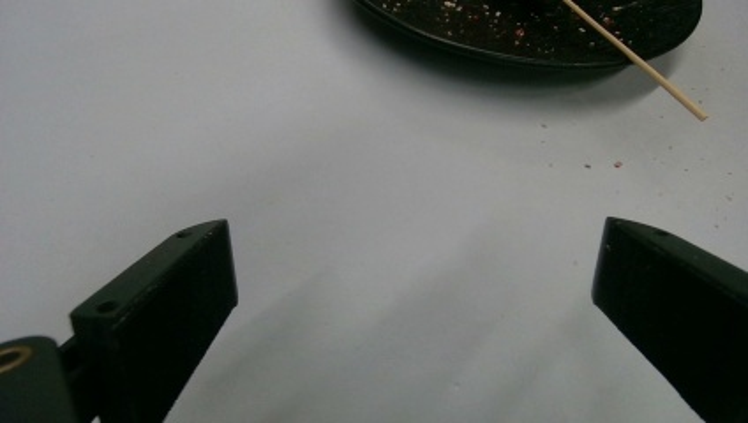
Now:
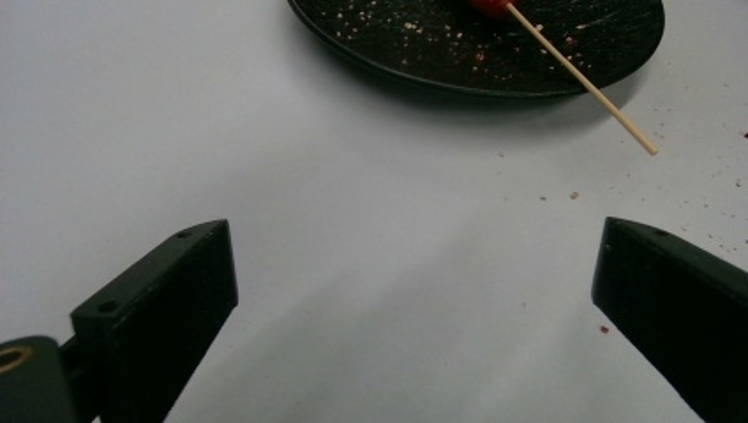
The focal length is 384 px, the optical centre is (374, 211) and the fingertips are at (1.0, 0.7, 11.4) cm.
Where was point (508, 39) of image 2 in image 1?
[545, 19]
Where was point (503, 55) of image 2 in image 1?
[543, 32]
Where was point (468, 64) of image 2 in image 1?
[509, 38]
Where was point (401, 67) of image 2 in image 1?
[446, 37]
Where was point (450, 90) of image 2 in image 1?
[497, 58]
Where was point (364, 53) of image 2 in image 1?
[409, 22]
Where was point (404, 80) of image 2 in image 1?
[450, 47]
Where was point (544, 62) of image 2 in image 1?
[584, 39]
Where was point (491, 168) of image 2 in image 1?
[534, 138]
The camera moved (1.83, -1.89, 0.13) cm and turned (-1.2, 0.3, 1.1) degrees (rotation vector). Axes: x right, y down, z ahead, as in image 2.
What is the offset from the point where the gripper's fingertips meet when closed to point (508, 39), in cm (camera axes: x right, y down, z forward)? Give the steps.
In image 1: (545, 19)
Lens distortion: small
Without the rotation = (545, 19) rotated by (1.2, -0.3, -1.1) degrees = (541, 6)
Parallax in x = 541 - 508 = 33 px
Pixels from centre = 541 - 374 = 167 px
Depth = (focal length * move right - pixels from centre * move ahead) / parallax = (384 * 1.83 - 167 * 0.13) / 33 = (702.72 - 21.71) / 33 = 681.01 / 33 = 20.6 cm
Right of the camera = (x - centre x) * depth / focal length = (508 - 374) * 20.6 / 384 = 7.2 cm
Down from the camera = (y - centre y) * depth / focal length = (39 - 211) * 20.6 / 384 = -9.2 cm
From the fingertips = (right, down, depth) - fingertips = (7.2, -9.2, 20.6) - (1.0, 0.7, 11.4) = (6.2, -9.9, 9.2) cm
Between the fingers? no
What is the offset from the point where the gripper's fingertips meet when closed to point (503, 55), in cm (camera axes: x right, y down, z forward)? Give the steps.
In image 1: (543, 32)
Lens distortion: small
Without the rotation = (543, 32) rotated by (1.2, -0.3, -1.1) degrees = (539, 19)
Parallax in x = 539 - 503 = 36 px
Pixels from centre = 539 - 374 = 165 px
Depth = (focal length * move right - pixels from centre * move ahead) / parallax = (384 * 1.83 - 165 * 0.13) / 36 = (702.72 - 21.45) / 36 = 681.27 / 36 = 18.9 cm
Right of the camera = (x - centre x) * depth / focal length = (503 - 374) * 18.9 / 384 = 6.3 cm
Down from the camera = (y - centre y) * depth / focal length = (55 - 211) * 18.9 / 384 = -7.7 cm
From the fingertips = (right, down, depth) - fingertips = (6.3, -7.7, 18.9) - (1.0, 0.7, 11.4) = (5.3, -8.4, 7.5) cm
Between the fingers? no
